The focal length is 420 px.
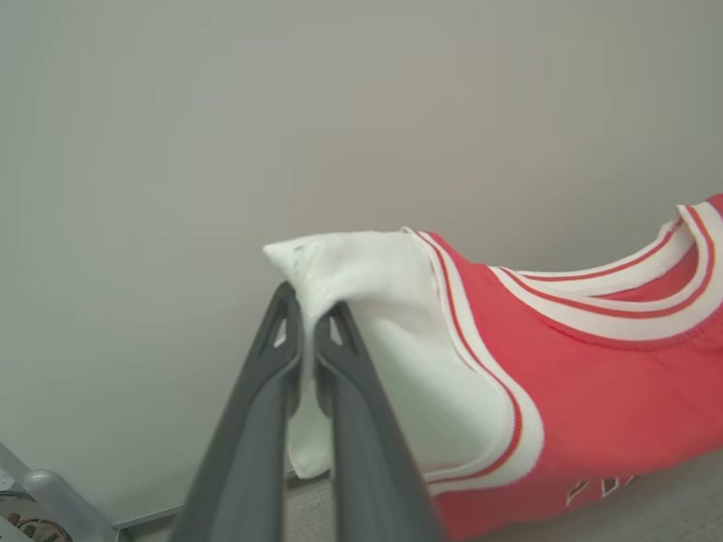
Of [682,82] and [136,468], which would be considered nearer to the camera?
[682,82]

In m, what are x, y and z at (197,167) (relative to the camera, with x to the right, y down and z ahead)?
(-0.126, -0.081, 0.304)

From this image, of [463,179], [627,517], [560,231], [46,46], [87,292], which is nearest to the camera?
[46,46]

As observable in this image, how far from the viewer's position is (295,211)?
35.3cm

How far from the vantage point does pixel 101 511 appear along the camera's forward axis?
0.493 meters

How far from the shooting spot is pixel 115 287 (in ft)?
1.093

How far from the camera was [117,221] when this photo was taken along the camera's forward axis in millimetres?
305

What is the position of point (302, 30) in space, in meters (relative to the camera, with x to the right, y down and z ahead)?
(-0.041, -0.168, 0.282)

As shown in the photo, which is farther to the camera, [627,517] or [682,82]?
[682,82]

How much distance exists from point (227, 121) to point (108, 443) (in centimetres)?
38.8

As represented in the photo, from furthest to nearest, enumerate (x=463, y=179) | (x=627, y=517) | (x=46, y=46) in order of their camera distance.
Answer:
(x=463, y=179)
(x=627, y=517)
(x=46, y=46)

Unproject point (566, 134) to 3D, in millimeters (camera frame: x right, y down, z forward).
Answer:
(183, -124, 404)

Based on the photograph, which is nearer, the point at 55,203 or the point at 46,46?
the point at 46,46

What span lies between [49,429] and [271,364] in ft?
1.557

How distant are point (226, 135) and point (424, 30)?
0.544 feet

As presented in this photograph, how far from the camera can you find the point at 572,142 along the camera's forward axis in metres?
0.411

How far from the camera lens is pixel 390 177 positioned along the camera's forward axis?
366 millimetres

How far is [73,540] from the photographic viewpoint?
0.484 metres

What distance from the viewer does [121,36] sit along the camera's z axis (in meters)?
0.243

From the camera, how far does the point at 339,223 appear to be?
37.4 centimetres

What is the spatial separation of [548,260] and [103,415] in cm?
51.1

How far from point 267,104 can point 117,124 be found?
0.109 meters

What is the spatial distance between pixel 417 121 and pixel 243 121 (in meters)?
0.142
